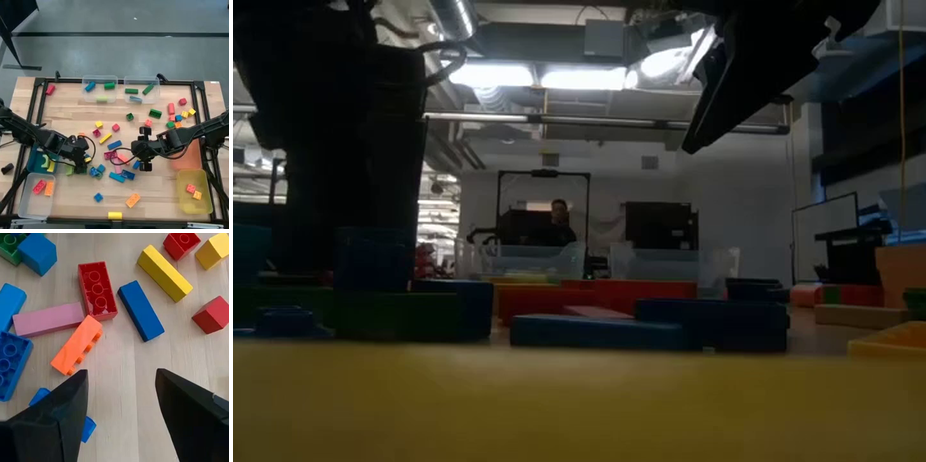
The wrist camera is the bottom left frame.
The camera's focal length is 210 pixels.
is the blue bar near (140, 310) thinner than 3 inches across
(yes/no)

yes

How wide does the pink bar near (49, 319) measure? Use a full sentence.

To grasp the pink bar near (49, 319), the gripper must open about 1.0 inches.

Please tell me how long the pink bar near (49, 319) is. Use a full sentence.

In real life, the pink bar near (49, 319) is about 3.0 inches long.

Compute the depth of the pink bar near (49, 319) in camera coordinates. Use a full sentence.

The pink bar near (49, 319) appears at a camera distance of 8.8 inches.

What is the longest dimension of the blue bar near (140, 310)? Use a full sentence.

End to end, the blue bar near (140, 310) spans about 2.8 inches.

